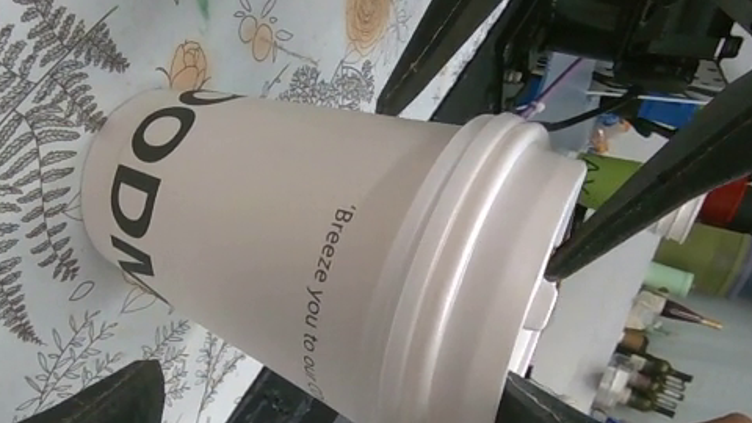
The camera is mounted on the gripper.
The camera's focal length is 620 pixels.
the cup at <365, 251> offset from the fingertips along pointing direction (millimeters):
6
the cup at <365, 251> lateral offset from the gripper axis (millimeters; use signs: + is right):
10
